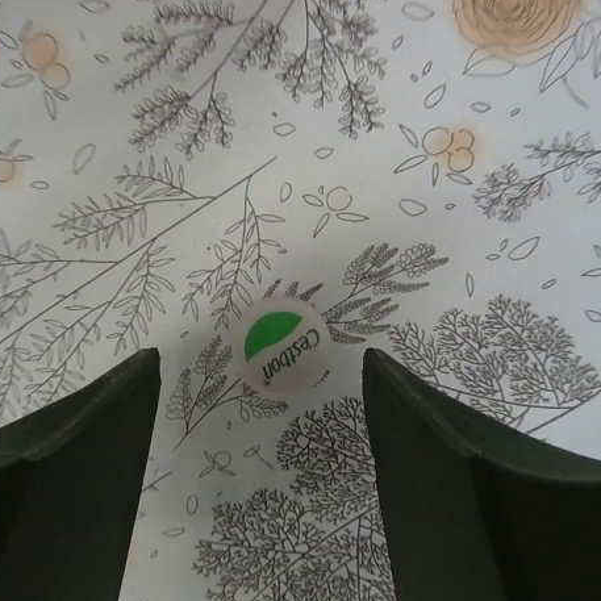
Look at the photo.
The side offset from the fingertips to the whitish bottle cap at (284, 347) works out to 0.8 centimeters to the right.
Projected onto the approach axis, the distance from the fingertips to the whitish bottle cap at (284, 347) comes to 1.6 centimeters.
